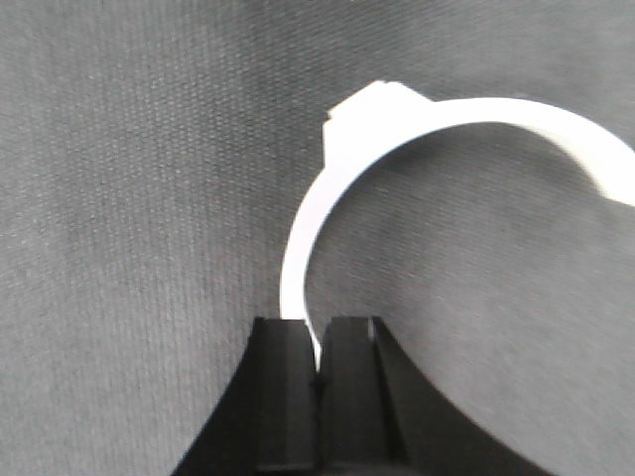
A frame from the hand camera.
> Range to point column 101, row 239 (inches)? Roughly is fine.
Roughly 6 inches.
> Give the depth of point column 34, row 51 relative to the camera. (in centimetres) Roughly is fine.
15 centimetres from the camera.
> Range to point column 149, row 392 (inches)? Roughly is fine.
About 7 inches from the camera.
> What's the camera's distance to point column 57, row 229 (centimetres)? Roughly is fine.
It's about 16 centimetres away.
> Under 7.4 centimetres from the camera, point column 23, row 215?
no
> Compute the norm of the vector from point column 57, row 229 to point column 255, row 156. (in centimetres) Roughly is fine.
roughly 7 centimetres
